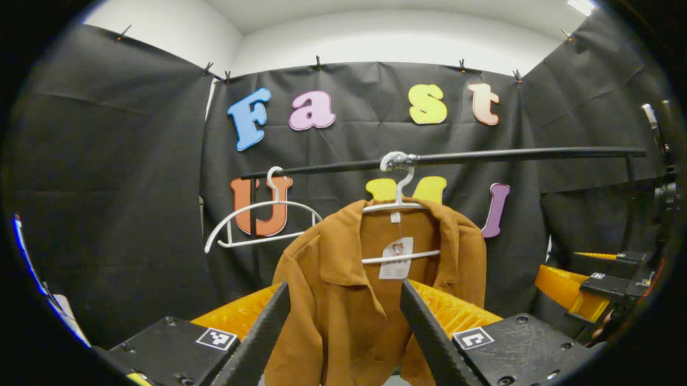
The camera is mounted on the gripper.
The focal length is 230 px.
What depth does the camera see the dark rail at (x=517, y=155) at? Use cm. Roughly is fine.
approx. 23 centimeters
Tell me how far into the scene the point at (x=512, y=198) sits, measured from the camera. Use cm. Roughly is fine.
approx. 74 centimeters
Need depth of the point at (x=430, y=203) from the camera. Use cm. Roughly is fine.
approx. 34 centimeters
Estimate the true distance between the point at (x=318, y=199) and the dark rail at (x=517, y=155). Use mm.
approx. 783 millimeters
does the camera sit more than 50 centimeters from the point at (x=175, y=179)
yep
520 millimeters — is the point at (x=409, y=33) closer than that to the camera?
nope
